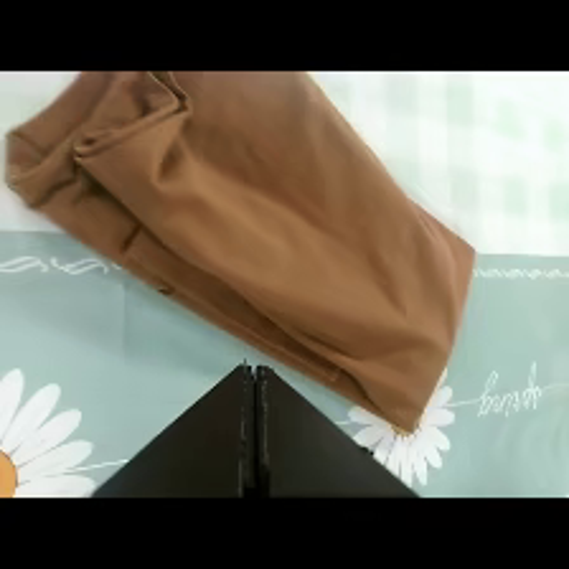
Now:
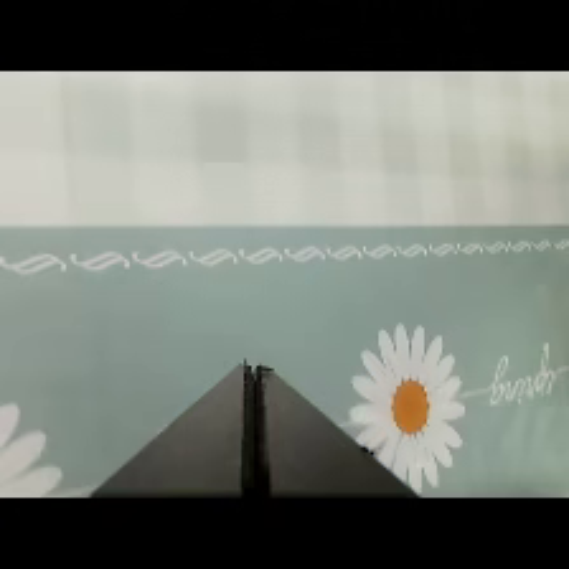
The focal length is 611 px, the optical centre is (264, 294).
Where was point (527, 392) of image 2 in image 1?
[514, 405]
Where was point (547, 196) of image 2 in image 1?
[540, 227]
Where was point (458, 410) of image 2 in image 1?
[448, 417]
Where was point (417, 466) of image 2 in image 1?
[409, 465]
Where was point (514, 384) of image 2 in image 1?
[502, 398]
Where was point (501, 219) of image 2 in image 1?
[496, 246]
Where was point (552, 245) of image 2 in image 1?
[543, 273]
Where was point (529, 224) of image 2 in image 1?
[522, 252]
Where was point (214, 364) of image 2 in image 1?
[232, 361]
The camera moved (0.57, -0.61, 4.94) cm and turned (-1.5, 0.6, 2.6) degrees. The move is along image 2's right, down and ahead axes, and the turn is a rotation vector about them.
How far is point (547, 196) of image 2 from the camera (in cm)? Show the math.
Same point in image 1: (540, 227)
Lens distortion: small
Without the rotation = (540, 227) rotated by (1.5, -0.6, -2.6) degrees = (530, 199)
Shift in x = 530 − 547 = -17 px
Pixels from centre = 530 − 264 = 266 px
Depth = (focal length × move right − pixels from centre × move ahead) / shift = (611 × 0.57 − 266 × 4.94) / (-17) = (348.27 − 1314.04) / (-17) = -965.77 / (-17) = 56.8 cm
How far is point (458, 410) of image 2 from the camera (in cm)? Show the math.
Same point in image 1: (448, 417)
Lens distortion: small
Without the rotation = (448, 417) rotated by (1.5, -0.6, -2.6) degrees = (445, 392)
Shift in y = 392 − 410 = -18 px
Pixels from centre = 392 − 294 = 98 px
Depth = (focal length × move down − pixels from centre × move ahead) / shift = (611 × (-0.61) − 98 × 4.94) / (-18) = (-372.71 − 484.12) / (-18) = -856.83 / (-18) = 47.6 cm
